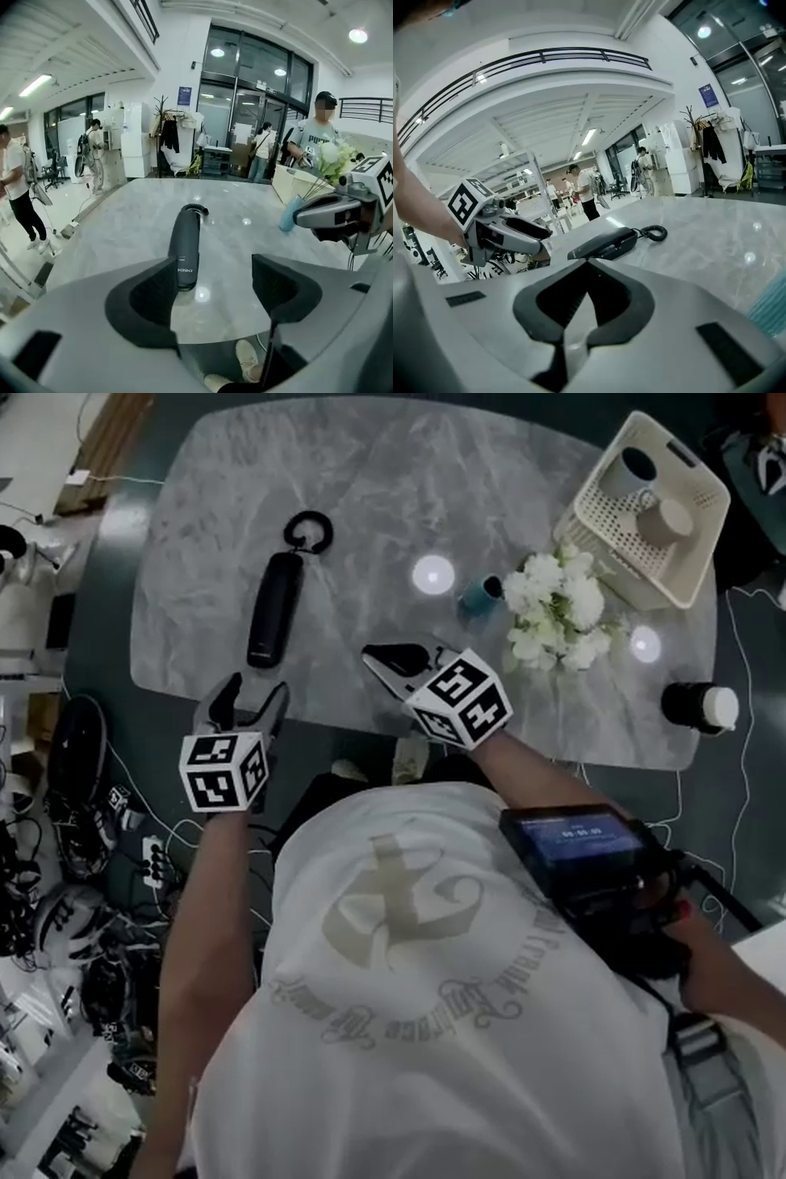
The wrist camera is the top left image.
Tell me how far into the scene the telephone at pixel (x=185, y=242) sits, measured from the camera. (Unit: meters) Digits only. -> 0.216
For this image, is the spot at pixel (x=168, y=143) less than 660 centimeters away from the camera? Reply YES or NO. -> YES
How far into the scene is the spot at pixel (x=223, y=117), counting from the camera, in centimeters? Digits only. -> 293.2
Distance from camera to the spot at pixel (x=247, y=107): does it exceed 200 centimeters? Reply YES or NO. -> YES
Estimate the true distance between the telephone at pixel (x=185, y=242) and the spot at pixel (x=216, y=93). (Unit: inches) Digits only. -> 147.8
